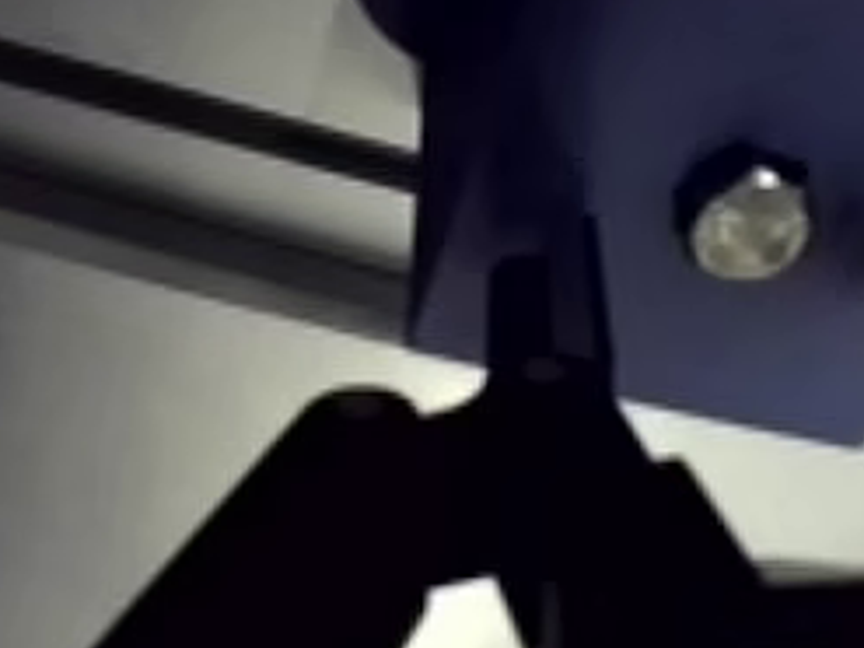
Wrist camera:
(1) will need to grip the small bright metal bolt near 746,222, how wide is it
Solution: 1.7 centimetres
